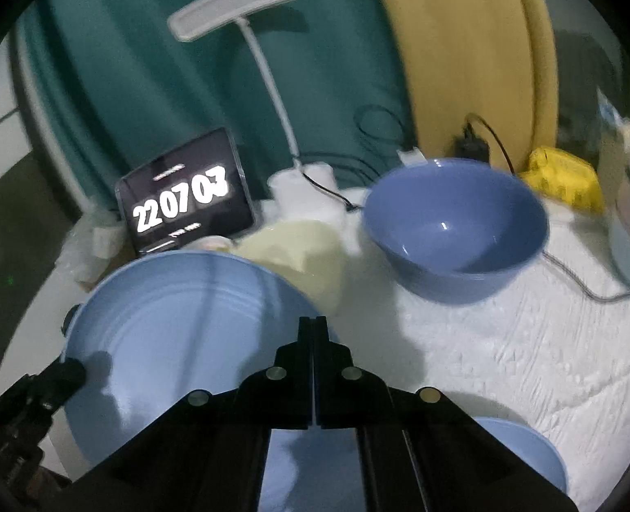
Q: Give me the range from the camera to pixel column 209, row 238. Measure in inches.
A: 11.8 inches
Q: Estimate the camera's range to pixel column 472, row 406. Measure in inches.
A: 5.2 inches
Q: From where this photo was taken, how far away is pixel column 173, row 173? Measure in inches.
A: 14.0 inches
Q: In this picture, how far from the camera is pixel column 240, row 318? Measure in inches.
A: 6.1 inches
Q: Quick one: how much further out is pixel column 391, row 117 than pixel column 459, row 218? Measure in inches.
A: 2.8 inches
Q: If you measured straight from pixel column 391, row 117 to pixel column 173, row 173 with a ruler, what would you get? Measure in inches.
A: 13.9 inches
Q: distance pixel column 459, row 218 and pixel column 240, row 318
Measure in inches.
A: 9.3 inches
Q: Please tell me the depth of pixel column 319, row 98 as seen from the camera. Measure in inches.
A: 11.7 inches
